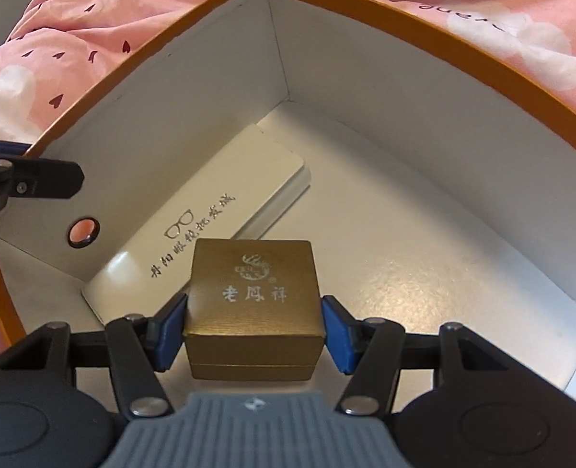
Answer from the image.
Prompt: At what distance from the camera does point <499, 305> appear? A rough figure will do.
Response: 194 millimeters

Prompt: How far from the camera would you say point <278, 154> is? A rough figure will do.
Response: 219 millimeters

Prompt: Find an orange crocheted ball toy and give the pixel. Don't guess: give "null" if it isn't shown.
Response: null

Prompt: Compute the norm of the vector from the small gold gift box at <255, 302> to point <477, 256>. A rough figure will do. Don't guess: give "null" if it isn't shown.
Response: 151 millimeters

